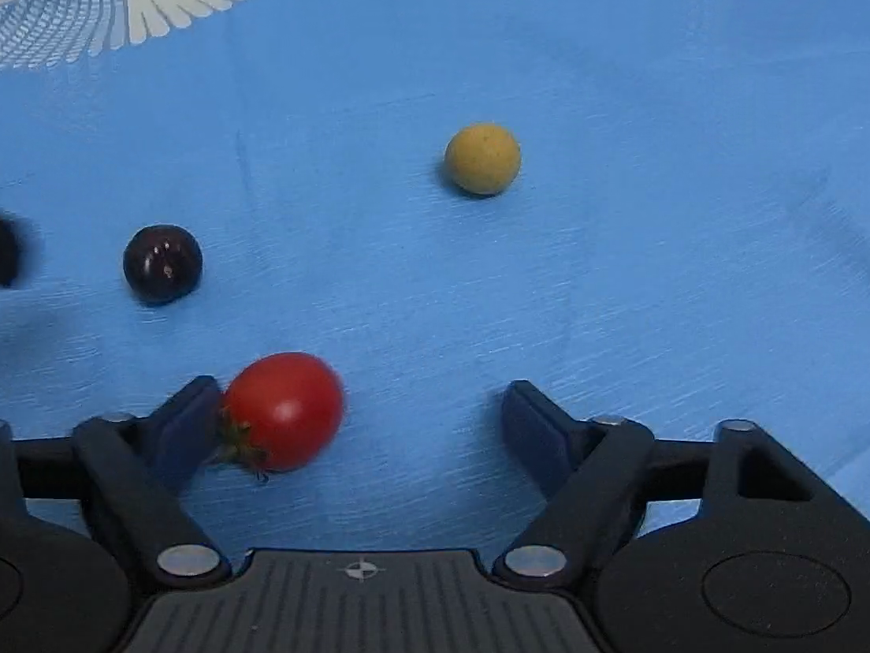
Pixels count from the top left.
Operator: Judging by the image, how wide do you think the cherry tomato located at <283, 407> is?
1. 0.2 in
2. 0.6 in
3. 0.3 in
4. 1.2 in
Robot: 4. 1.2 in
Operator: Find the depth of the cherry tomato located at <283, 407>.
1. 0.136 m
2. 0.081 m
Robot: 1. 0.136 m
